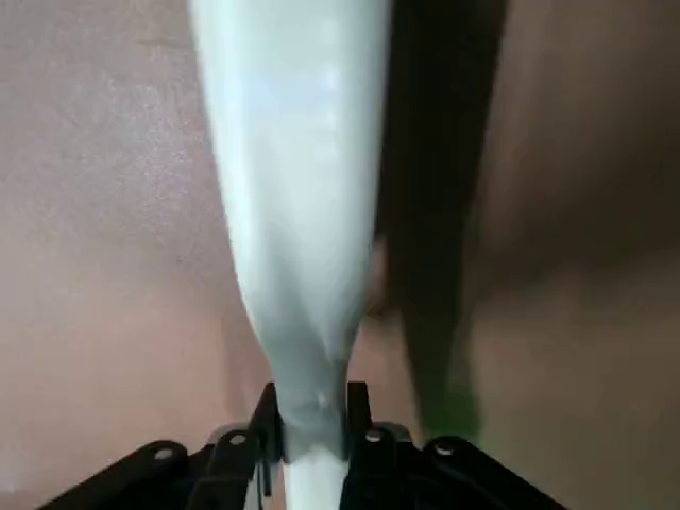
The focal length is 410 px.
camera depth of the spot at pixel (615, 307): 6 inches
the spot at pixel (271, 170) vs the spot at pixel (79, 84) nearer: the spot at pixel (271, 170)
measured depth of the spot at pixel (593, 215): 6 inches
